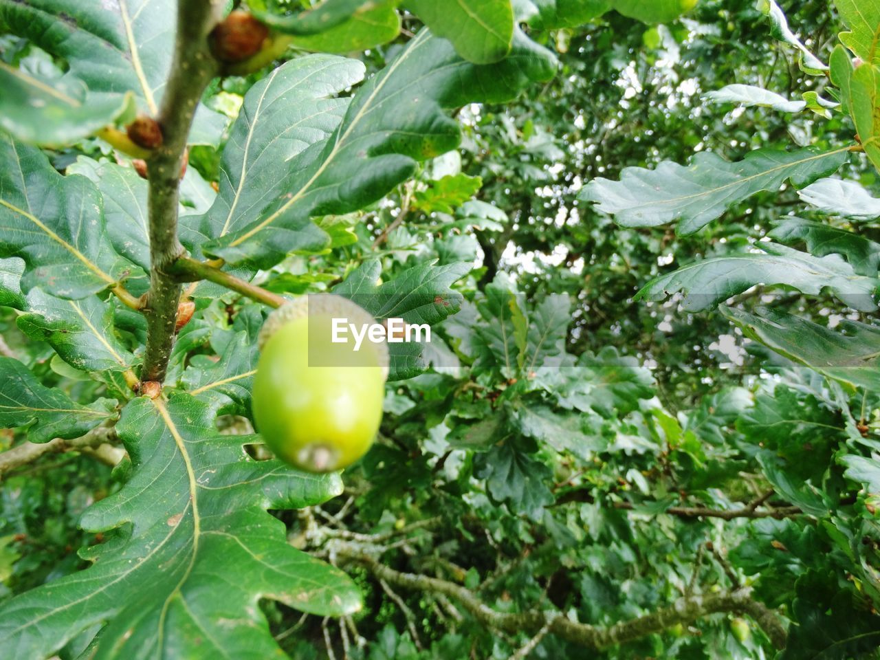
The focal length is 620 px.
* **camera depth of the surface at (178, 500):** 0.118 m
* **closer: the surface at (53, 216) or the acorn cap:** the acorn cap
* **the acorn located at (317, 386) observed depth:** 0.077 m
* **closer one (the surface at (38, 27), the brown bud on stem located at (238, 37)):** the brown bud on stem located at (238, 37)
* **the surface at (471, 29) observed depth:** 0.084 m
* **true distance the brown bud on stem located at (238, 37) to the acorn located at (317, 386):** 0.043 m
